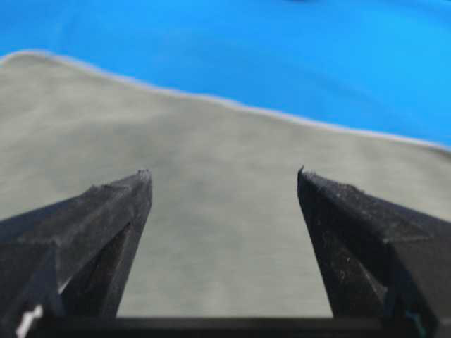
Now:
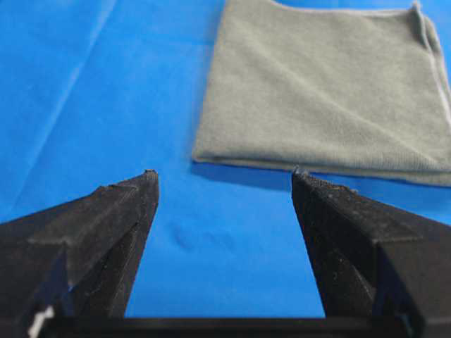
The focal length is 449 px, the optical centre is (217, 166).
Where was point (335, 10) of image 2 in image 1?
[316, 127]
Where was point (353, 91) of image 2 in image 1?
hidden
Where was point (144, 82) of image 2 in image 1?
hidden
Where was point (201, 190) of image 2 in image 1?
out of view
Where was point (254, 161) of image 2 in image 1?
out of view
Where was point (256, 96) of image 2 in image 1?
[207, 268]
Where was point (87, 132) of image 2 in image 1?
out of view
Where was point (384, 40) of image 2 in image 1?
[368, 180]
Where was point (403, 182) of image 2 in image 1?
out of view
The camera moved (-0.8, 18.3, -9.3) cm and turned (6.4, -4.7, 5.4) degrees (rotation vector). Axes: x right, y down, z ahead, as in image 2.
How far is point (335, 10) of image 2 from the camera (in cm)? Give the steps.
Match in image 1: (316, 127)
Lens distortion: small
Corrected for the turn = (316, 127) rotated by (-6.4, 4.7, -5.4) degrees = (353, 166)
Disparity in y = 166 - 10 = 156 px
Pixels from centre = 166 - 166 = 0 px
Depth = (focal length * move down - pixels from centre * move ahead) / disparity = (449 * 18.3 - 0 * (-9.3)) / 156 = (8216.7 - 0) / 156 = 8216.7 / 156 = 52.7 cm
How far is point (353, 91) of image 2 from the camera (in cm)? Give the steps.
Match in image 1: hidden, so can't triangulate
Depth by eye ≈ 44.4 cm
